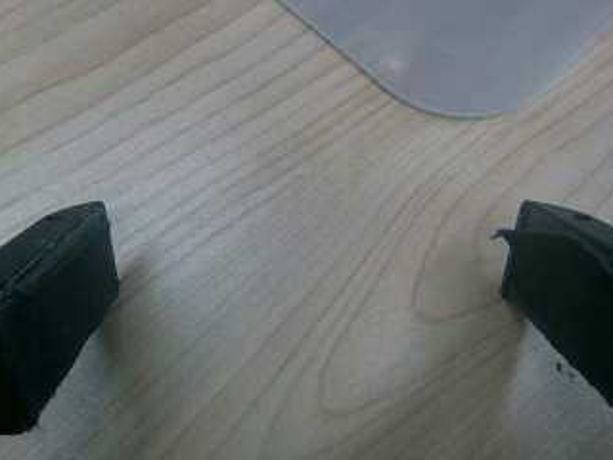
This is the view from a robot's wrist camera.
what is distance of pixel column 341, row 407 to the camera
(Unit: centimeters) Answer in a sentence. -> In camera coordinates, pixel column 341, row 407 has a depth of 9.0 centimetres.
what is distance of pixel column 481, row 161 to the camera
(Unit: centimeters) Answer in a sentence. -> In camera coordinates, pixel column 481, row 161 has a depth of 11.6 centimetres.
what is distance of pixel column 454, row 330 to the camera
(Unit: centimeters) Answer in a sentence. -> In camera coordinates, pixel column 454, row 330 has a depth of 9.8 centimetres.
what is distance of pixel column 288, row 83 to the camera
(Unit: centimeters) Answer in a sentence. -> In camera coordinates, pixel column 288, row 83 has a depth of 12.1 centimetres.
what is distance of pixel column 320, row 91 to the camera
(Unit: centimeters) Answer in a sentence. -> In camera coordinates, pixel column 320, row 91 has a depth of 12.1 centimetres.
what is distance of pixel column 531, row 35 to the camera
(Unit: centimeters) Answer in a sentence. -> In camera coordinates, pixel column 531, row 35 has a depth of 13.5 centimetres.
